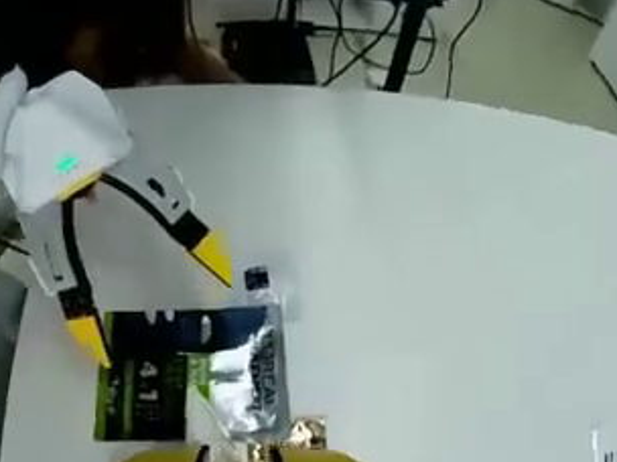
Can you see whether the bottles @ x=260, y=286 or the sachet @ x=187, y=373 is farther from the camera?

the bottles

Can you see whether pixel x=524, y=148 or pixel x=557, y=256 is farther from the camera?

pixel x=524, y=148

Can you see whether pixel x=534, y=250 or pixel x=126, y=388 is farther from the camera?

pixel x=534, y=250

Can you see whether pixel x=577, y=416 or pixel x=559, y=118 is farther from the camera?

pixel x=559, y=118

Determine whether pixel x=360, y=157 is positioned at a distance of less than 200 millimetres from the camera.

no

